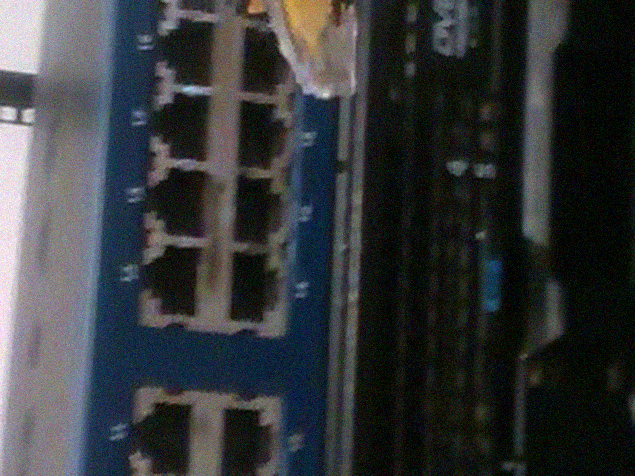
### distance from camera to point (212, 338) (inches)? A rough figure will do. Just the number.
9

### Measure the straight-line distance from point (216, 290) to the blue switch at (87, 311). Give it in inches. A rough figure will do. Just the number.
1

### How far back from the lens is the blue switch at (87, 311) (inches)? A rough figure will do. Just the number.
9

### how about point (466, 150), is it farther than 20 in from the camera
No.

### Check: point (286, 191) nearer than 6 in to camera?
No.

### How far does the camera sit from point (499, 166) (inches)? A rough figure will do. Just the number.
9

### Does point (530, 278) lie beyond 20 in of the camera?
No.

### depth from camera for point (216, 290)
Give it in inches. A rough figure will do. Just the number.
9

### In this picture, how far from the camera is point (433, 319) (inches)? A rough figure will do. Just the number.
9

